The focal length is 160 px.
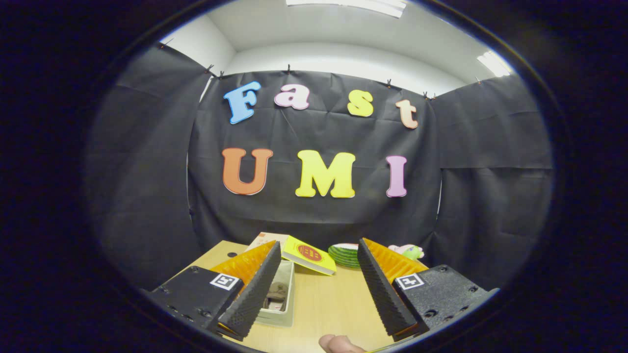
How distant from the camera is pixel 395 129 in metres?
0.958

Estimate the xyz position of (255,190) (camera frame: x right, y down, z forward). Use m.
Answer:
(-0.375, 0.080, 0.885)

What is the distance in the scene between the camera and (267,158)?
90.5cm

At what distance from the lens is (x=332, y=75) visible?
987mm

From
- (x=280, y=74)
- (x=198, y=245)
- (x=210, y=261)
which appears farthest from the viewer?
(x=280, y=74)

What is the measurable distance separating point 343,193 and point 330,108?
0.649m

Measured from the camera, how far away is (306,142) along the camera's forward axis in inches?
36.79

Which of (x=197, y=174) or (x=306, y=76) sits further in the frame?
(x=306, y=76)

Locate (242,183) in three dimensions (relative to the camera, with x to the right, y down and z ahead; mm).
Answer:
(-460, 30, 881)

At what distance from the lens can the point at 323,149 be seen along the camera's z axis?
3.080 feet

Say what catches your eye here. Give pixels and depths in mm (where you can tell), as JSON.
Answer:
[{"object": "small plush toy", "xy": [409, 250], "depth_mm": 599}, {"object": "open storage box", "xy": [284, 294]}, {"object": "green striped plate", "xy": [343, 254], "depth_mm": 641}, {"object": "yellow book", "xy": [309, 254], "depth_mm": 635}, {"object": "wooden counter", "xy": [323, 298]}]

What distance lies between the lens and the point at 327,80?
98.1 centimetres

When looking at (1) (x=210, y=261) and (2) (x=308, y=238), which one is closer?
(1) (x=210, y=261)

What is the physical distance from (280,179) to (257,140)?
324 mm

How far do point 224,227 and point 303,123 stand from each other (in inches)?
36.22

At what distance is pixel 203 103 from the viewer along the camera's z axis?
32.92 inches

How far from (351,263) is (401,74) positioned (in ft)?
5.822

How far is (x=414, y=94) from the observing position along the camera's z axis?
96.8cm
